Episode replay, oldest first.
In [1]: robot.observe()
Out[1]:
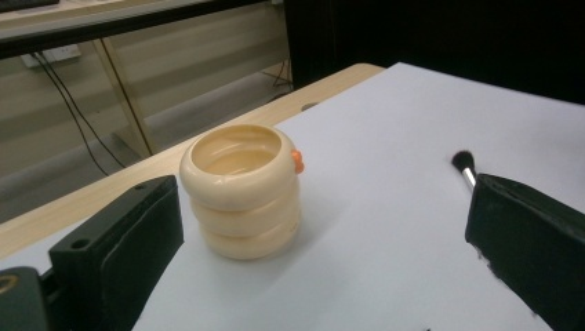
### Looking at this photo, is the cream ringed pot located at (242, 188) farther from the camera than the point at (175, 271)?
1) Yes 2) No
2

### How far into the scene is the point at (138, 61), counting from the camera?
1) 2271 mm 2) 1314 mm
2

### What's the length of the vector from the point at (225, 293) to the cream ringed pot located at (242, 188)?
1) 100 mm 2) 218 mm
1

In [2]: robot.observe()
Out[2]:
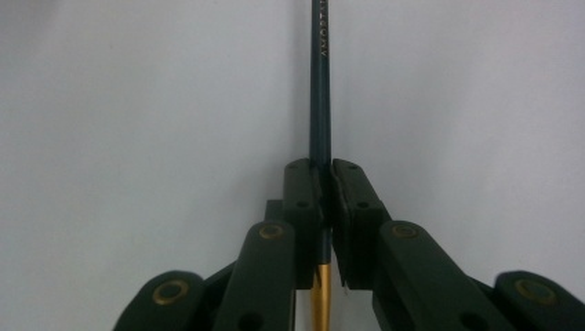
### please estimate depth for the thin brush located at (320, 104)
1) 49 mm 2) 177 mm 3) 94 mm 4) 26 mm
3

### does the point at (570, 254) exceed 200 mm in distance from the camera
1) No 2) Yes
1

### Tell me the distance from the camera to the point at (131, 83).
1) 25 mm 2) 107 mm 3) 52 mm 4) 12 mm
2

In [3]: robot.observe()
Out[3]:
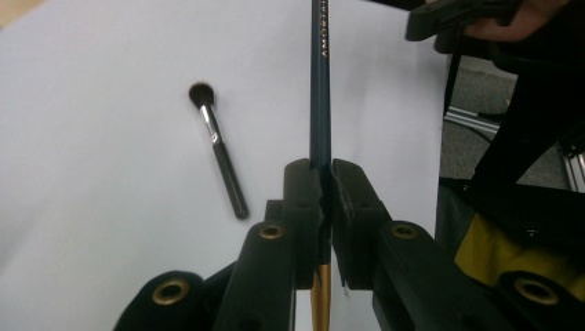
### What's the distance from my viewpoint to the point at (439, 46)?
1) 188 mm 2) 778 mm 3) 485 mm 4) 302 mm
4

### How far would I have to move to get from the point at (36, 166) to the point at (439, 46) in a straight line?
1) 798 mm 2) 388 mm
2

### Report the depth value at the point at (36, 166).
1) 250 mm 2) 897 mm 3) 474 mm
1

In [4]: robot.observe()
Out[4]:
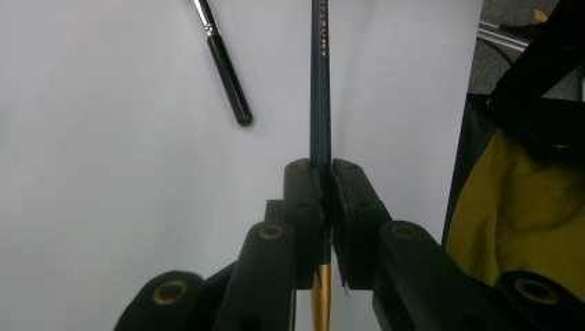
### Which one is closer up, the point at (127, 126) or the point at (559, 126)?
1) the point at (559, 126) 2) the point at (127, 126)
2

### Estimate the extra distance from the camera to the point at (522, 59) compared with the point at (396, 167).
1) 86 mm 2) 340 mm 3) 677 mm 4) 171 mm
4

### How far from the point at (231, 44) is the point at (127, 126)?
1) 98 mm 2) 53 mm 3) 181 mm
1

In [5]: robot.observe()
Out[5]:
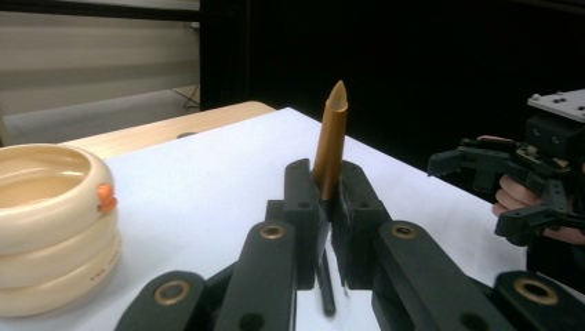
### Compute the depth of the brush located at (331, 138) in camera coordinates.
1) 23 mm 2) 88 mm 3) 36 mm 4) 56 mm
2

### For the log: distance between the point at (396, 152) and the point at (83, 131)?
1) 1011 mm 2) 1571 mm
2

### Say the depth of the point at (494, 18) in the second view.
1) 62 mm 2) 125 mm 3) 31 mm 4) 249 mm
2

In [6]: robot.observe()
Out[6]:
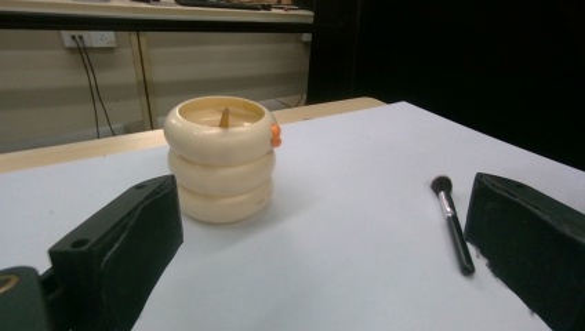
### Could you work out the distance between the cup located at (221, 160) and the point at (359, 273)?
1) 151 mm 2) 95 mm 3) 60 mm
1

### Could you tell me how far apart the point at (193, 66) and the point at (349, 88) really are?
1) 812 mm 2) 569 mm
1

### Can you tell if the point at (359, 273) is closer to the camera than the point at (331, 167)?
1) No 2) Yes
2

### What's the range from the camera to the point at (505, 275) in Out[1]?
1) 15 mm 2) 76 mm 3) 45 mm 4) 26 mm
2

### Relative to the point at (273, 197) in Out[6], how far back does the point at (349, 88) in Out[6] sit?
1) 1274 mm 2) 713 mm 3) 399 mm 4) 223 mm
1

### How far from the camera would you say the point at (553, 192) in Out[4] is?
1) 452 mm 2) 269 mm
2

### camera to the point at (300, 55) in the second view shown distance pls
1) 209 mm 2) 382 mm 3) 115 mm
3

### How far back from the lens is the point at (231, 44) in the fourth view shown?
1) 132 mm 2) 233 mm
2

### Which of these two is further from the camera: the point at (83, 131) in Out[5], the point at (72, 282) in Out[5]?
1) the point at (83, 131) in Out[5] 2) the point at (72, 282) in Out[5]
1

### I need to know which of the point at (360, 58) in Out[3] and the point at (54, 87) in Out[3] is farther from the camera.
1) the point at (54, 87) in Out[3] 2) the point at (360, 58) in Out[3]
2

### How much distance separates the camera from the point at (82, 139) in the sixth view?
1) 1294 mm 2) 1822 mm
1

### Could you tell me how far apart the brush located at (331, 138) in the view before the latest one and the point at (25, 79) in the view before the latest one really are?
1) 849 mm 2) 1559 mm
2

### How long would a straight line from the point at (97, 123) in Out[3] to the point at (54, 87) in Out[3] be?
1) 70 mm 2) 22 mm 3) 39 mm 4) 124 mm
1

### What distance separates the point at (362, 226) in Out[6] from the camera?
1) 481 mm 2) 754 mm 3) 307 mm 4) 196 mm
3

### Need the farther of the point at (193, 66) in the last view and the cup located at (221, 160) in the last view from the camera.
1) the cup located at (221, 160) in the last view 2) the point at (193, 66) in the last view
2

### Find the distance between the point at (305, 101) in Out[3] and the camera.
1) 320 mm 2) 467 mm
1

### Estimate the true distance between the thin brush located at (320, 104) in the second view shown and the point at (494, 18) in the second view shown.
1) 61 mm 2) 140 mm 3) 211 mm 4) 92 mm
4

